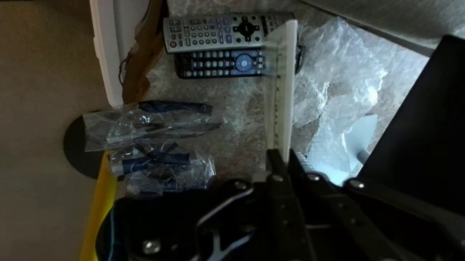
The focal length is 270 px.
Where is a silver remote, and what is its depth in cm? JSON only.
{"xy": [203, 34], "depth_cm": 35.7}
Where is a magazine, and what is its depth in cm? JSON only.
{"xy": [285, 87], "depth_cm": 15.6}
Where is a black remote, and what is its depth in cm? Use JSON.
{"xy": [218, 65], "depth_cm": 38.3}
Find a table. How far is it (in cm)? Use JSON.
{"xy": [239, 141], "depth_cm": 52.6}
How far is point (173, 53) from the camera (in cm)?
35.0
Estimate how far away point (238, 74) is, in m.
0.399
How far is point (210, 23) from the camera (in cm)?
36.1
